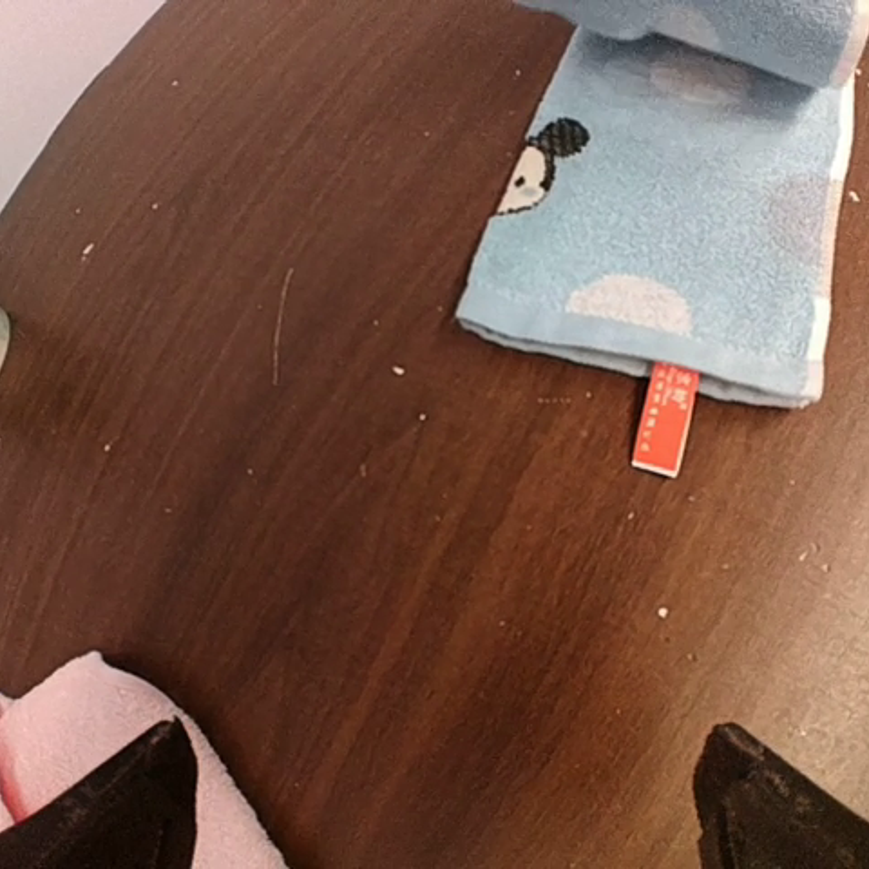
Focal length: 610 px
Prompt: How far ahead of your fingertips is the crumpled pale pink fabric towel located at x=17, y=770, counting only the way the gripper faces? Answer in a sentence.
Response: The forward offset of the crumpled pale pink fabric towel located at x=17, y=770 from the gripper's fingertips along the tool axis is 6.3 centimetres.

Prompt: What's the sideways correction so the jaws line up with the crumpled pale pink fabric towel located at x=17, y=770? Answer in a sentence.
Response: Seen from the wrist camera, the crumpled pale pink fabric towel located at x=17, y=770 is offset from the fingertips by 19.4 centimetres to the left.

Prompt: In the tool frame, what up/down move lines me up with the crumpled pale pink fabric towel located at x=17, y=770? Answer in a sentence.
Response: For the arm to point straight at the crumpled pale pink fabric towel located at x=17, y=770, its up/down shift in the gripper's own frame is 13.0 centimetres down.

